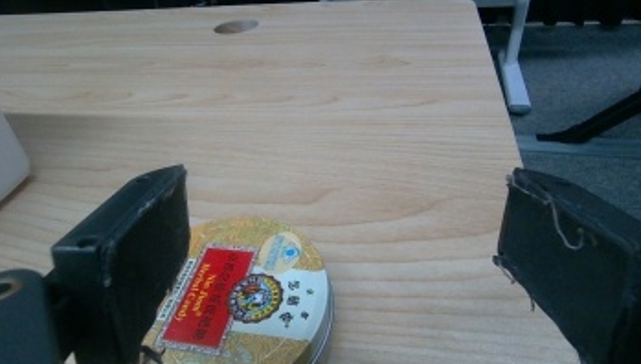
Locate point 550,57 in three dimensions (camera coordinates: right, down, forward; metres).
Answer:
(0.961, -0.521, 1.689)

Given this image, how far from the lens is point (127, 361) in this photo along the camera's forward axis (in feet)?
0.227

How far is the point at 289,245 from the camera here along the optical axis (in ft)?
0.475

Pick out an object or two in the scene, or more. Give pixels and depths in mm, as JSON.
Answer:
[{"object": "red label", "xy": [208, 298], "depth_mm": 129}]

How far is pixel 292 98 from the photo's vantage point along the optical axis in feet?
0.934

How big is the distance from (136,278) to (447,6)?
1.433ft

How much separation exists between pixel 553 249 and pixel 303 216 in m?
0.122

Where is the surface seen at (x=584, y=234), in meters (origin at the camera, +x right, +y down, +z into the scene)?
(0.047, 0.009, 0.073)

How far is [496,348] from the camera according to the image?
0.135m

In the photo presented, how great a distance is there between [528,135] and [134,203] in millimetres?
1387

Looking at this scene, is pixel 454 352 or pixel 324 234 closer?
pixel 454 352

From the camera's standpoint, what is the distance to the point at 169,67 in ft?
1.159

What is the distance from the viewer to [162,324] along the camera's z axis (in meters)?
0.123

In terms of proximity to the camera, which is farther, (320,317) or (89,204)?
(89,204)

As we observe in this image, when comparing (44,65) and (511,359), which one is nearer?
(511,359)

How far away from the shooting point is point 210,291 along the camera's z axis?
132mm

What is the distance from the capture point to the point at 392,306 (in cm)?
15.0

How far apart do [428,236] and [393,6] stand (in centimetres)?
34.2
